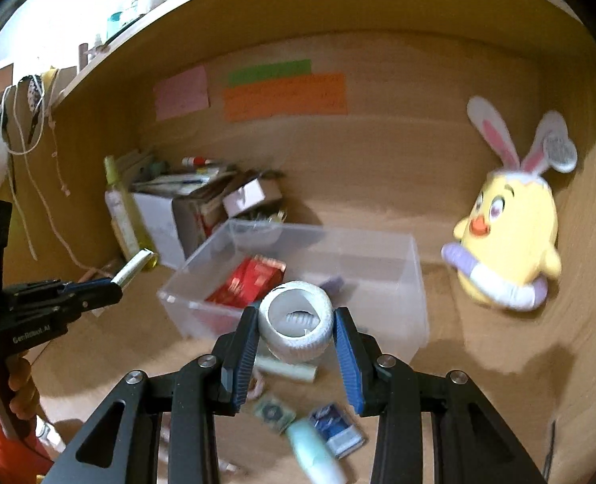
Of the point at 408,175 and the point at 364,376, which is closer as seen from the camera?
the point at 364,376

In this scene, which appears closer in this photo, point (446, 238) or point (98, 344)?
point (98, 344)

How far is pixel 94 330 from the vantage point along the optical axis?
26.7 cm

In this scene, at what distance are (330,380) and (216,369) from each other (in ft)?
0.598

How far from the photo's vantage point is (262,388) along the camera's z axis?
203 millimetres

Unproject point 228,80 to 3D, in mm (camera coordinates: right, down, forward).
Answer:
(-118, -280, 344)

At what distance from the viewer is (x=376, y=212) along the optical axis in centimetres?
39.1

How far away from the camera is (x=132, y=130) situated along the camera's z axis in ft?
1.425

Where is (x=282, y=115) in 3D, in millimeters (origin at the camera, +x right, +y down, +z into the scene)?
(-23, -202, 355)

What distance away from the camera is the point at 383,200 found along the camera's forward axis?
1.236 feet

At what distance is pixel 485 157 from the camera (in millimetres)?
275

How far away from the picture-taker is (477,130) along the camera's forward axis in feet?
0.856

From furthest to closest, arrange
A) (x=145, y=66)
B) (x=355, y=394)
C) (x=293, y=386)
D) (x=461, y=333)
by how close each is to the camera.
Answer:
(x=145, y=66) > (x=461, y=333) > (x=293, y=386) > (x=355, y=394)

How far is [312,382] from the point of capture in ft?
0.696

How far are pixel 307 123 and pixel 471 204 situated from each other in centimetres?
29.2

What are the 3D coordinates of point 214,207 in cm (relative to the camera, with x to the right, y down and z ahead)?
(-13.5, -5.7, 38.3)

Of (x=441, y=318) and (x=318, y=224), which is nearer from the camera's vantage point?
(x=441, y=318)

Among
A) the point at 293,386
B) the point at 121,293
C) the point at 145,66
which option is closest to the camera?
the point at 121,293

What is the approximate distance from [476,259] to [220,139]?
0.439 meters

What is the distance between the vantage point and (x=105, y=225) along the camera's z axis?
0.416 meters

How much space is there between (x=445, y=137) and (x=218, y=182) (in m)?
0.358

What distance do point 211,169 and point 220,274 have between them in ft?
0.607

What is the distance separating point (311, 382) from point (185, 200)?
30.4 cm
